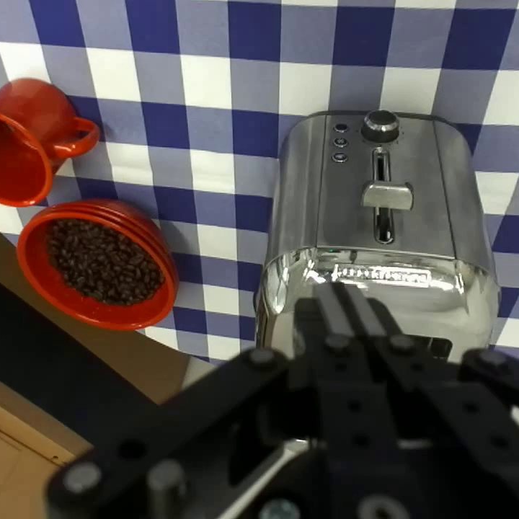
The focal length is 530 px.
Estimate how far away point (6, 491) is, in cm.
88.7
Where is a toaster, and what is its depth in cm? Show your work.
Pixel: (376, 228)
Opposite edges: (269, 231), (487, 237)
Apparent span = √((487 − 269)² + (237 − 231)²) = 218 px
Real span ≈ 13.6 cm
Depth = focal length × real span / apparent span = 530 × 13.6 / 218 = 33.1 cm
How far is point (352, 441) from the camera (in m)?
0.089
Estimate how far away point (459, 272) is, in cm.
30.1
